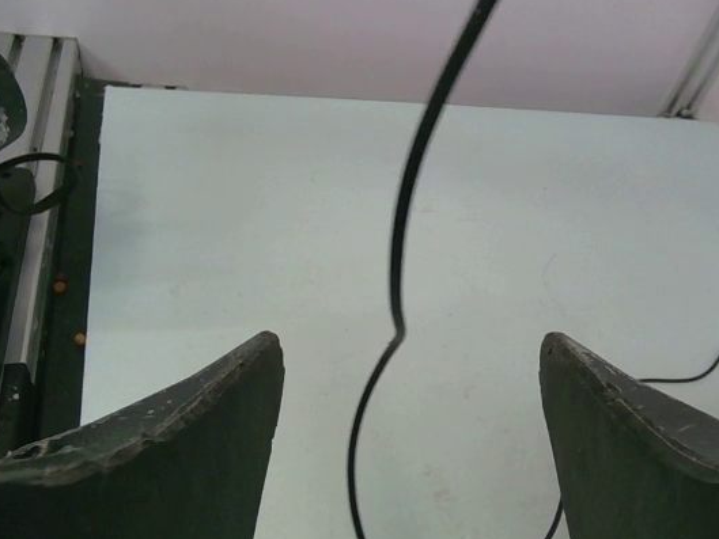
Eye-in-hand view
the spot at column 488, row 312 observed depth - 392 millimeters
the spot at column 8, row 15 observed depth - 533 millimeters
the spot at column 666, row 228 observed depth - 508 millimeters
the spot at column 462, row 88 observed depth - 680 millimeters
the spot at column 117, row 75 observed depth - 586 millimeters
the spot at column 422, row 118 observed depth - 536 millimeters
